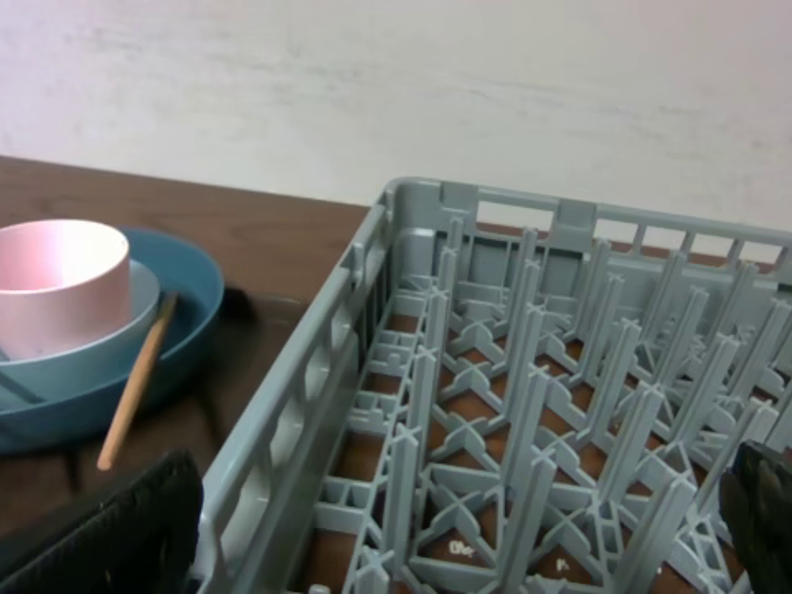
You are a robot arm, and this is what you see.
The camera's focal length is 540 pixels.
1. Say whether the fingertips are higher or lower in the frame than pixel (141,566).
higher
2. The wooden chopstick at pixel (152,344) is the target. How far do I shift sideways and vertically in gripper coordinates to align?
6.4 inches left and 2.8 inches down
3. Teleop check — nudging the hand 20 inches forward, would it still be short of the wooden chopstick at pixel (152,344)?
no
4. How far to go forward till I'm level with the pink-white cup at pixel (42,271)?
approximately 8.0 inches
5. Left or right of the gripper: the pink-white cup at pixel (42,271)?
left
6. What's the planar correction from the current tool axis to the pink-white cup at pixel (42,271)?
9.2 inches left and 1.6 inches down
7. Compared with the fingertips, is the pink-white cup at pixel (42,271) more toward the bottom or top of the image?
top
